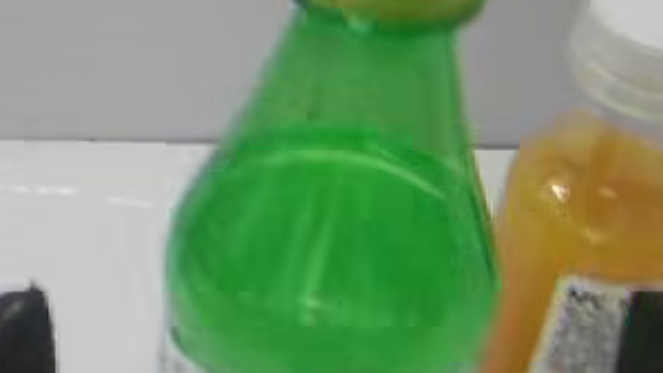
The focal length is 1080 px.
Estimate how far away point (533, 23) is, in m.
0.47
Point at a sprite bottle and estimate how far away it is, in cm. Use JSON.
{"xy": [330, 314], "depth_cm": 17.3}
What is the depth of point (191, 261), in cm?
18.2
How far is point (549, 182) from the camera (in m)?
0.28
